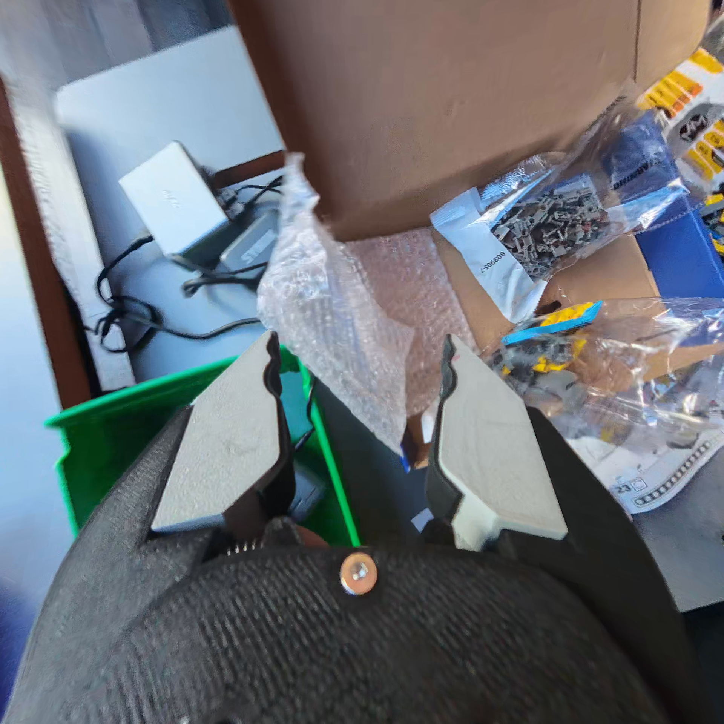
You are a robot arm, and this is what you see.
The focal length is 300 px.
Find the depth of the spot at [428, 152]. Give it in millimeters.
270 millimeters.
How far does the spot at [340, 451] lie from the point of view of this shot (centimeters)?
33.1 centimeters.
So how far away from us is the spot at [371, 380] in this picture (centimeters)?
19.6 centimeters.
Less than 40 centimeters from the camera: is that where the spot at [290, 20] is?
Yes.
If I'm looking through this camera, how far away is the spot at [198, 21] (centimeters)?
104.4 centimeters.
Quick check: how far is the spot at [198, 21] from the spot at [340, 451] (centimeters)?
155.1 centimeters.
